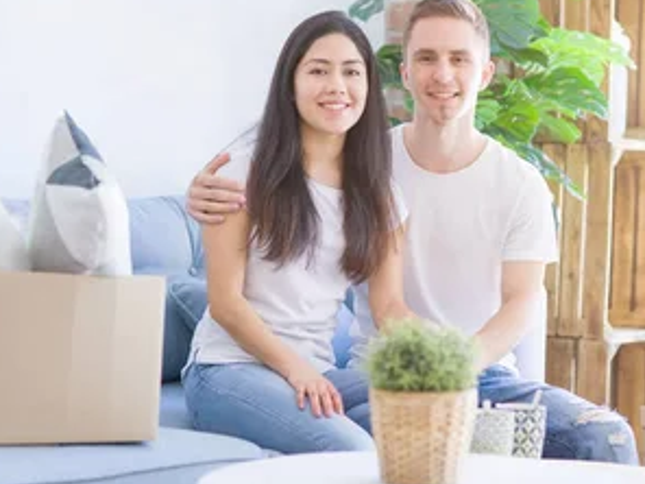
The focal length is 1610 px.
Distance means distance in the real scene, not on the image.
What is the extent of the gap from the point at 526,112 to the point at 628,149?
19.5 inches

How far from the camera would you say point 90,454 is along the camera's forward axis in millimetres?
2254

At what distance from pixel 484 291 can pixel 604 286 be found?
1298mm

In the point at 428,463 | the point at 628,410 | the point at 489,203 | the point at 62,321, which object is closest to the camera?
the point at 428,463

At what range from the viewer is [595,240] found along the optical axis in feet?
13.4

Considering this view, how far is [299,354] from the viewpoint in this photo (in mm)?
2696

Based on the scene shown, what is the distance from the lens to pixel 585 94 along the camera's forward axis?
12.3ft

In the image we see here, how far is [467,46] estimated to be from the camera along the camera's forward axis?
280 cm

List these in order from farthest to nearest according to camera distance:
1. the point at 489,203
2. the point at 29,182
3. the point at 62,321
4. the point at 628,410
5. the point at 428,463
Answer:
the point at 628,410, the point at 29,182, the point at 489,203, the point at 62,321, the point at 428,463

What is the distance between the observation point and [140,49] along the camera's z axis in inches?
144

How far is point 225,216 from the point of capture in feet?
8.72

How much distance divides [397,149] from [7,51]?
930mm

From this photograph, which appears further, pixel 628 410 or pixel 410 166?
pixel 628 410

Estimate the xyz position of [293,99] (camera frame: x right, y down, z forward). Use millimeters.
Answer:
(-50, -243, 2753)

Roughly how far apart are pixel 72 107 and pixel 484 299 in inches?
44.6

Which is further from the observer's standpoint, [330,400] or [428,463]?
[330,400]

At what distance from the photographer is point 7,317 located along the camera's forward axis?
2216 millimetres

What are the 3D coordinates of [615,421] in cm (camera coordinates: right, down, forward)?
(49, 30, 267)

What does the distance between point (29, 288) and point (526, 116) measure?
1.81 m

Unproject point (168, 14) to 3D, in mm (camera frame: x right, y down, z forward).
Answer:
(-352, -524, 3734)

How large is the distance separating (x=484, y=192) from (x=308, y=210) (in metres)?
0.34

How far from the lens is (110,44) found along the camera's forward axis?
358 cm

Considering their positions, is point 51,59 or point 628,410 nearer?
point 51,59
